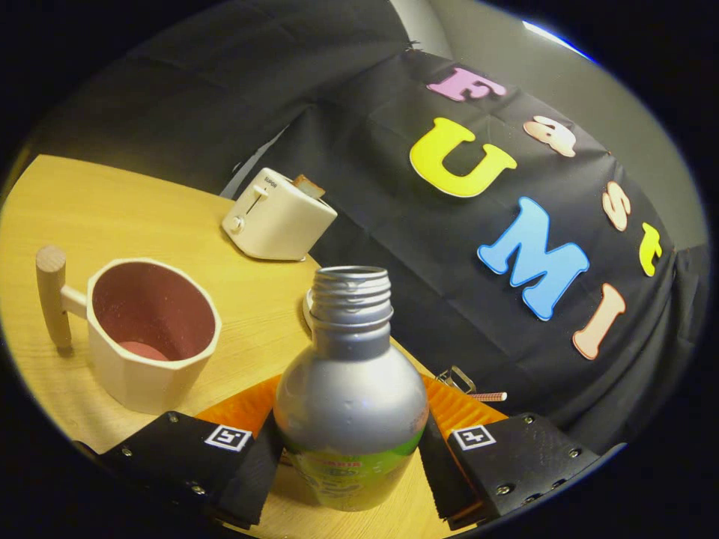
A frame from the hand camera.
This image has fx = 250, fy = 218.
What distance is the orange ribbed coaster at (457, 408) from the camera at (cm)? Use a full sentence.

Seen from the camera, the orange ribbed coaster at (457, 408) lies at a depth of 9.0 centimeters.

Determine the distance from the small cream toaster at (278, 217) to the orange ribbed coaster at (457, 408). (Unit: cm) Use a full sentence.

The actual distance between the small cream toaster at (278, 217) and the orange ribbed coaster at (457, 408) is close to 39.4 centimeters.

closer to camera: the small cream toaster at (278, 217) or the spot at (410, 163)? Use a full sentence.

Looking at the small cream toaster at (278, 217) and the spot at (410, 163), the camera sits closer to the small cream toaster at (278, 217).

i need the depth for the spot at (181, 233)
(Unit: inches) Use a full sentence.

The spot at (181, 233) sits 12.6 inches from the camera.

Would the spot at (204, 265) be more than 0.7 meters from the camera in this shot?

no

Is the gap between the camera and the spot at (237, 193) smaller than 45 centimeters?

no

